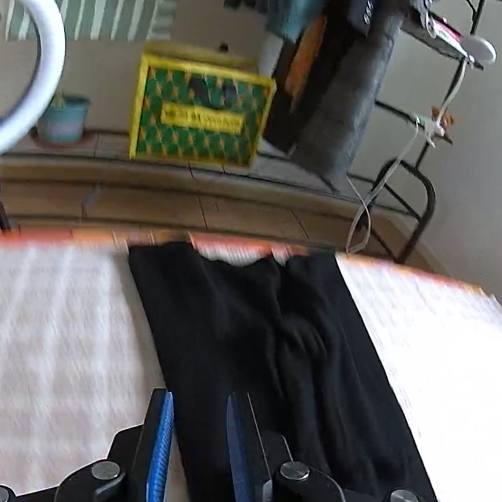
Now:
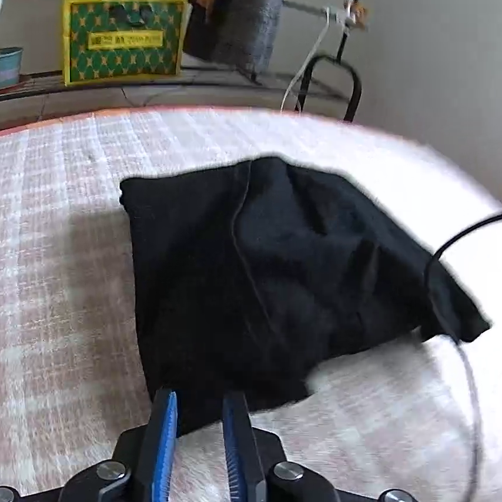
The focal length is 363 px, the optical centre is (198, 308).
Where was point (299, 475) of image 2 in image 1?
on the gripper
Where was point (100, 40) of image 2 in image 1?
[174, 114]
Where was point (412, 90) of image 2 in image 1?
[483, 210]
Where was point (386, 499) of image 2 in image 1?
on the gripper
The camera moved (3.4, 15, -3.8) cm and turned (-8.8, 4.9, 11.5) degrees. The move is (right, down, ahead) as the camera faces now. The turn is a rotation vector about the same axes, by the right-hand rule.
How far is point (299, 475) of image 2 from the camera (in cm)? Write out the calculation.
In image 1: it moves with the camera, so can't triangulate
Estimated depth ≈ 7.4 cm
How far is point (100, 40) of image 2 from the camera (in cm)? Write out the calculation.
In image 1: (174, 114)
Lens distortion: too large to triangulate
Estimated depth ≈ 72.7 cm
